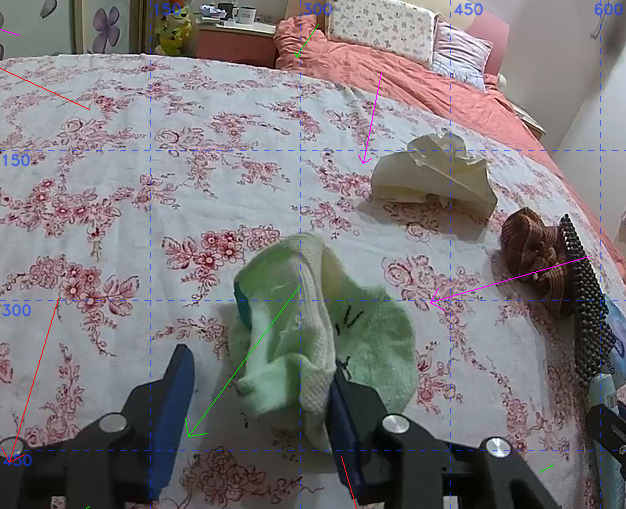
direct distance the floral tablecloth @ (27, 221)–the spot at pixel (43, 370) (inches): 3
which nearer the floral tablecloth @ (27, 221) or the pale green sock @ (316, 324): pale green sock
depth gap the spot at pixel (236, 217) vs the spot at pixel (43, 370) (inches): 3
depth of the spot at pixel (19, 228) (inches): 5
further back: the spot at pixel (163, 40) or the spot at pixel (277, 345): spot at pixel (163, 40)
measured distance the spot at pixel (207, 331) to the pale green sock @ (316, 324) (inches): 2
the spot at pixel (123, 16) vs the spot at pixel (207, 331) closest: spot at pixel (207, 331)
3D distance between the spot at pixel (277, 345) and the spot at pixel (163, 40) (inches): 85
